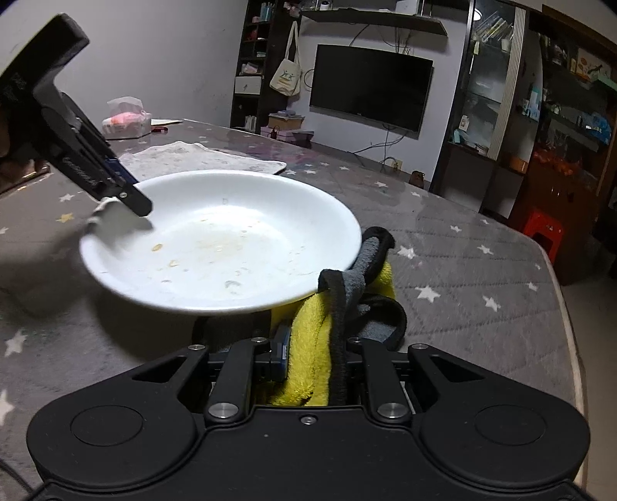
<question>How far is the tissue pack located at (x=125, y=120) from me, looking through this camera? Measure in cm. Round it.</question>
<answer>56 centimeters</answer>
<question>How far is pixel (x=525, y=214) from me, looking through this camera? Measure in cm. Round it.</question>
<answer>163 centimeters</answer>
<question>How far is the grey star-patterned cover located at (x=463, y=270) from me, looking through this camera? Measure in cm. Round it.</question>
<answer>29 centimeters</answer>
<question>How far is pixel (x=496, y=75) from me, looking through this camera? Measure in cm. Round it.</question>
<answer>132 centimeters</answer>
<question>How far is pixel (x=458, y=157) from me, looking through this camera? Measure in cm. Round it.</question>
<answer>183 centimeters</answer>
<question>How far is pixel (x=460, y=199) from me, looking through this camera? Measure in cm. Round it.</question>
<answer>196 centimeters</answer>
